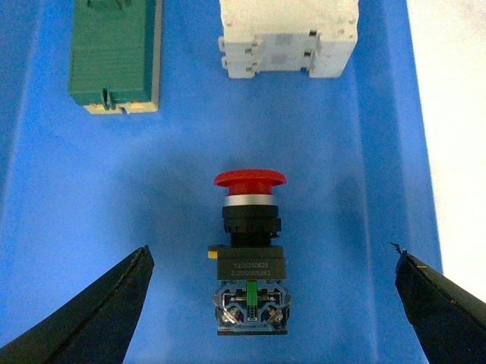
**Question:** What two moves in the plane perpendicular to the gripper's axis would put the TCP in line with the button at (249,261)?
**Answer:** left 0.6 centimetres, then down 3.1 centimetres

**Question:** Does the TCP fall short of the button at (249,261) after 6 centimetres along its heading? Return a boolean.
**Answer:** false

